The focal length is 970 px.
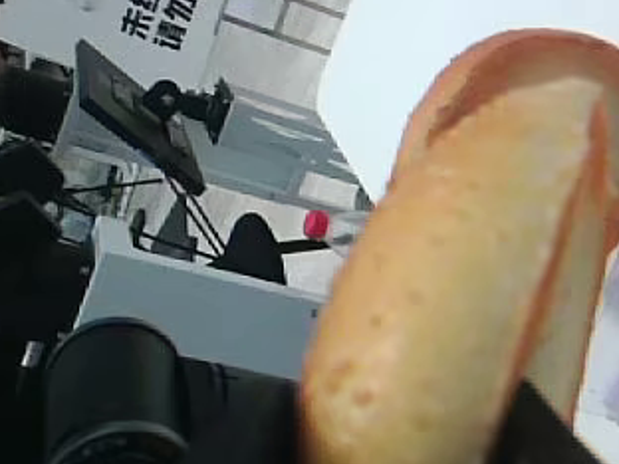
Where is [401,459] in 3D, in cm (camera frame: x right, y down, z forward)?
(0.9, 2.3, 9.8)

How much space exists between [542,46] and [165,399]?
22.4 centimetres

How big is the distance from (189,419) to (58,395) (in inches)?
2.45

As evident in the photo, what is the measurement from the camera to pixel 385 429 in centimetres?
9.8

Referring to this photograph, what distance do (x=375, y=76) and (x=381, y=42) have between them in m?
0.025

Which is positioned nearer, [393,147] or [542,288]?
[542,288]

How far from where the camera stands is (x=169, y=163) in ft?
3.775

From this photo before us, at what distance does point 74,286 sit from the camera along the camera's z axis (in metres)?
0.961

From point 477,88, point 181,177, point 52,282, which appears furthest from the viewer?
point 181,177

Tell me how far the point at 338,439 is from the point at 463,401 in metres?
0.014

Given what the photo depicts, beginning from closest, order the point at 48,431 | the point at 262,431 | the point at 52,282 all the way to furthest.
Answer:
the point at 262,431, the point at 48,431, the point at 52,282

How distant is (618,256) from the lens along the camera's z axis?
0.351m

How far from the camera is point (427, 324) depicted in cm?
10.1

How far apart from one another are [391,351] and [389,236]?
1.5 cm

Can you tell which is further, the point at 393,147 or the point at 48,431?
the point at 393,147

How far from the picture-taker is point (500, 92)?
1.012ft

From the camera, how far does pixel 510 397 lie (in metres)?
0.102

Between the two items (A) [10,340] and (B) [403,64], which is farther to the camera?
(A) [10,340]

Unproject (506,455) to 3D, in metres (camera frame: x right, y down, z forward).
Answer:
(0.020, 0.023, 0.098)

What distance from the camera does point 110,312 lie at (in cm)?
93.1

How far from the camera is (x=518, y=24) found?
0.482m

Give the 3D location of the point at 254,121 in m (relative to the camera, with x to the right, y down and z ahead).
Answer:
(-0.069, -0.142, 1.255)

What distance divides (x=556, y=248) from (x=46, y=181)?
32.0 cm
